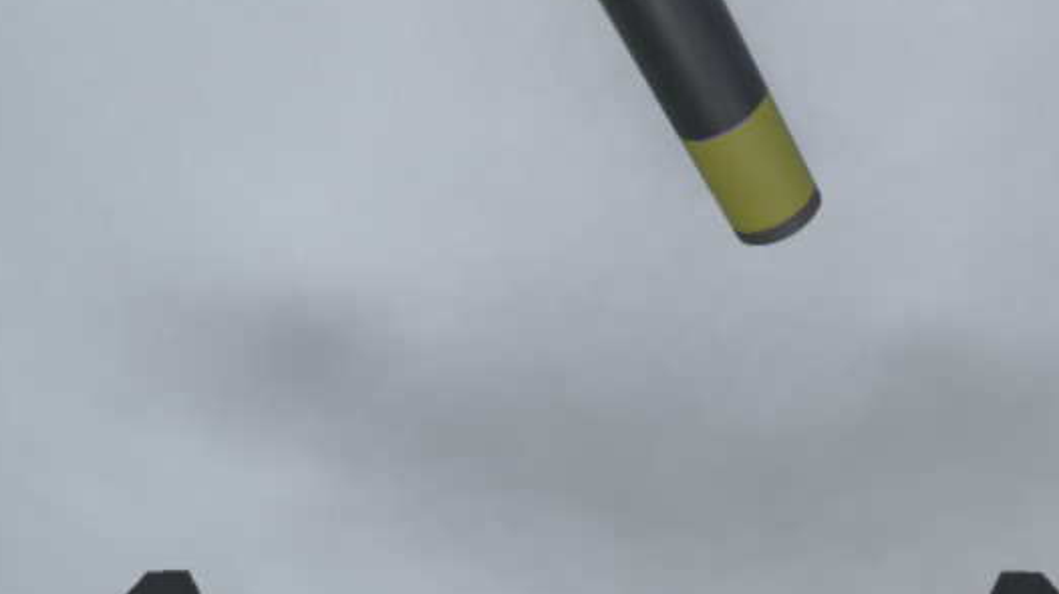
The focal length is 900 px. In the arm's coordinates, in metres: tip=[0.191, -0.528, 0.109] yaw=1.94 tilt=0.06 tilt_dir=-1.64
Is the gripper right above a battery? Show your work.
Battery: pixel (697, 65)
Where the gripper would land: (622, 248)
Offset right in the image ≈ 0.010 m
Offset up in the image ≈ 0.039 m
Image right, in the arm's axes = (cos(yaw), sin(yaw)) = (cos(1.94), sin(1.94)) = (-0.361, 0.933)
Image up, in the arm's axes = (-sin(yaw), cos(yaw)) = (-0.933, -0.361)
Move = offset right × image right + offset up × image up = 0.010 × (-0.361, 0.933) + 0.039 × (-0.933, -0.361) = (-0.040, -0.005) m
Goal = tip + move = (0.191, -0.528) + (-0.040, -0.005) = (0.151, -0.533) m
Length of the move = √((-0.040)² + (-0.005)²) = 0.040 m
Lined up (within 0.02 m)? 0.040 ≥ 0.02, so no
